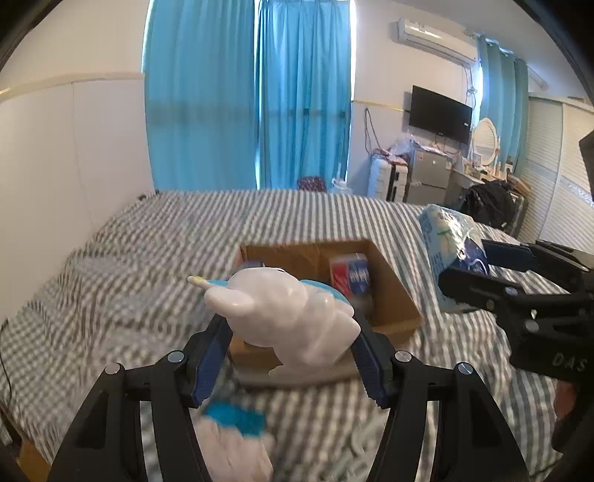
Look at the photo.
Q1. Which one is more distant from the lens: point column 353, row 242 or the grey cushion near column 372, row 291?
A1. This image doesn't seem to have a grey cushion in it.

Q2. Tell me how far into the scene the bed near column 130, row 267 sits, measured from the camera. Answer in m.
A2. ~0.393 meters.

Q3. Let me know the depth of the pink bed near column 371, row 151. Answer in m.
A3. No pink bed in view, so I can't say.

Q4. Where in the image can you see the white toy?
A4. column 286, row 319

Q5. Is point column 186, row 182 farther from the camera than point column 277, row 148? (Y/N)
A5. N.

